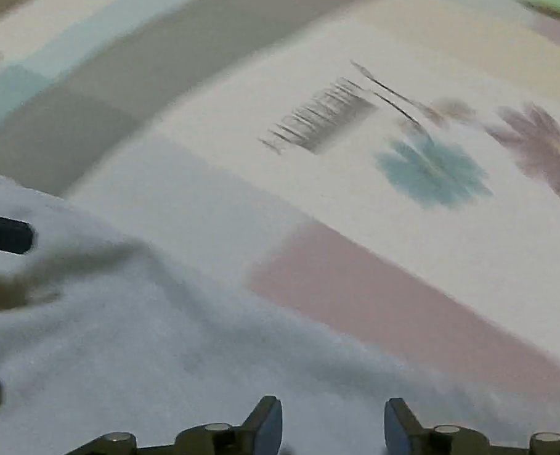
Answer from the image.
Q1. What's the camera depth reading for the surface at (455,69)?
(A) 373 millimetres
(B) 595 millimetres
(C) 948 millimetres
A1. A

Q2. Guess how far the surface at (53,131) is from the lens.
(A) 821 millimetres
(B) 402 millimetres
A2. B

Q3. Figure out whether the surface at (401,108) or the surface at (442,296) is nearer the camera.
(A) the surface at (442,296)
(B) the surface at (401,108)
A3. A

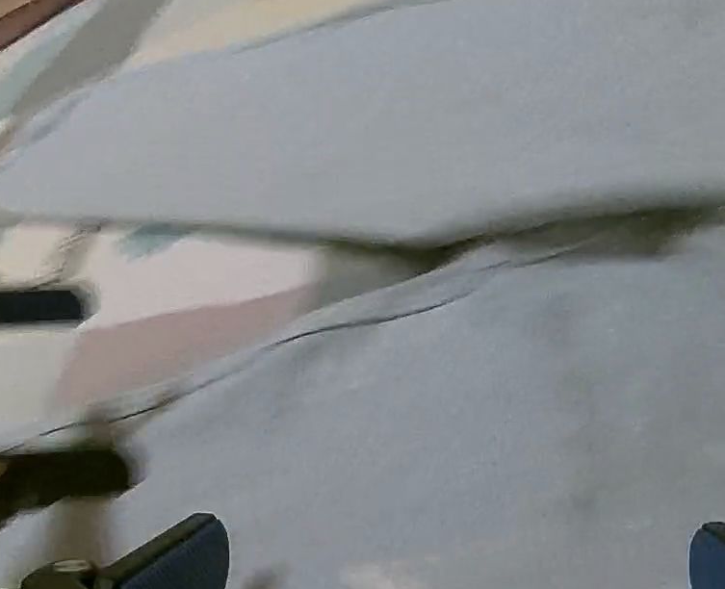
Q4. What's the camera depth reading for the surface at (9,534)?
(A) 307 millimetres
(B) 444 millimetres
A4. A

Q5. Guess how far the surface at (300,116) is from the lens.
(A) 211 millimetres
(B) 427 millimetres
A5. B

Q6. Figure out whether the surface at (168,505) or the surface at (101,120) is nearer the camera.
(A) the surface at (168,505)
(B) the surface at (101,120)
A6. A

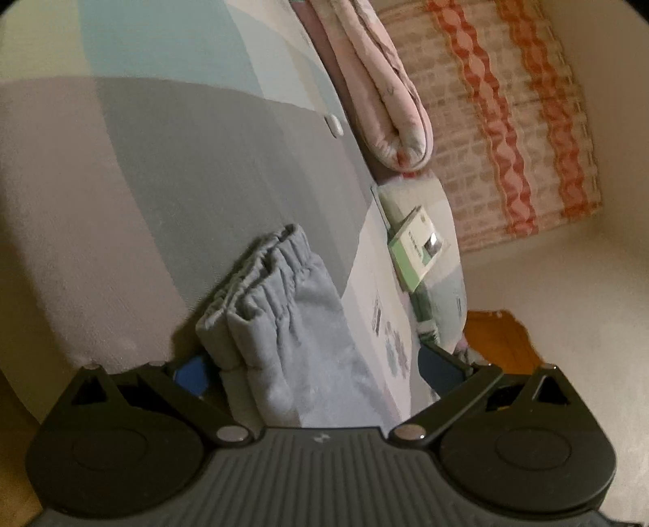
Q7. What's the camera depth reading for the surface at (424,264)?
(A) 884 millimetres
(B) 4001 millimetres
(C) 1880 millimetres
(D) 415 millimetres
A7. A

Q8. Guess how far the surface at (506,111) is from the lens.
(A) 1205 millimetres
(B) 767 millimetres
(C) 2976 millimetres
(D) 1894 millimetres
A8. D

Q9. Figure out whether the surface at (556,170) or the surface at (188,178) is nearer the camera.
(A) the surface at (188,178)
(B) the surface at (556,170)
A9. A

